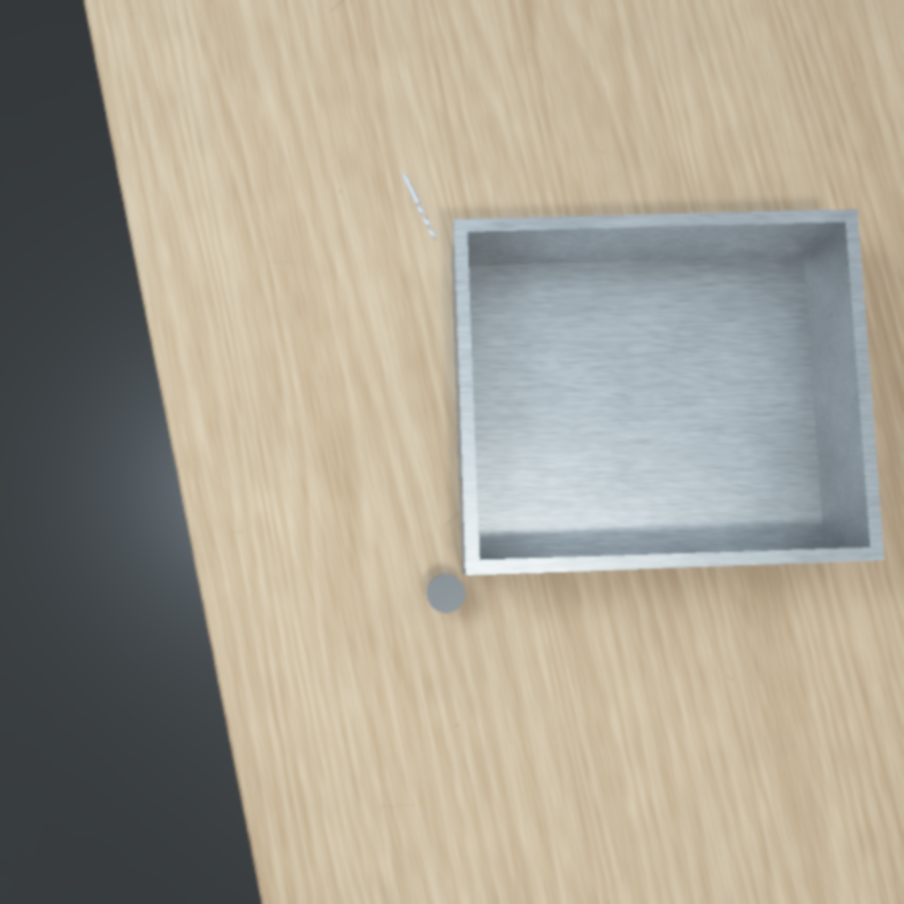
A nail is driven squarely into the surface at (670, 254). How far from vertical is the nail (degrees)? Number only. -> 88
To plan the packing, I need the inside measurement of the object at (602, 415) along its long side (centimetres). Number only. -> 24
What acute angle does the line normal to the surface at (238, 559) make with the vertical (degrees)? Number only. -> 0
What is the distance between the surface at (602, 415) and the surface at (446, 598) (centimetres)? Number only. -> 17
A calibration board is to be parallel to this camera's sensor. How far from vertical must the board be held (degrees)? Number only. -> 84
